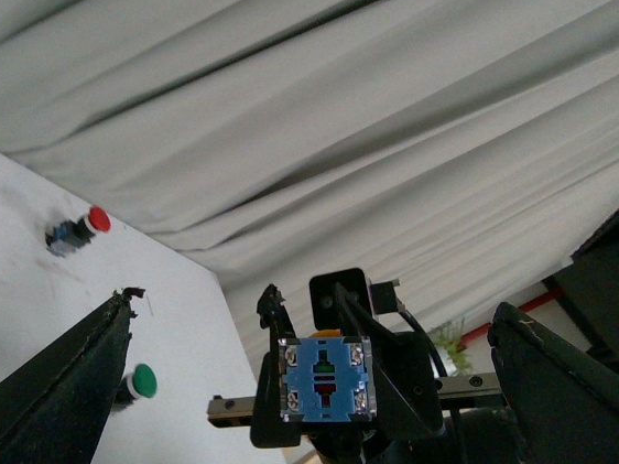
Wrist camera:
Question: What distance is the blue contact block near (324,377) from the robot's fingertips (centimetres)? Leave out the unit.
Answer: 7.1

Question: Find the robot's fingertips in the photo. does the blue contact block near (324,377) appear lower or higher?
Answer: lower

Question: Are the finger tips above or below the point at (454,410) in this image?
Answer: above

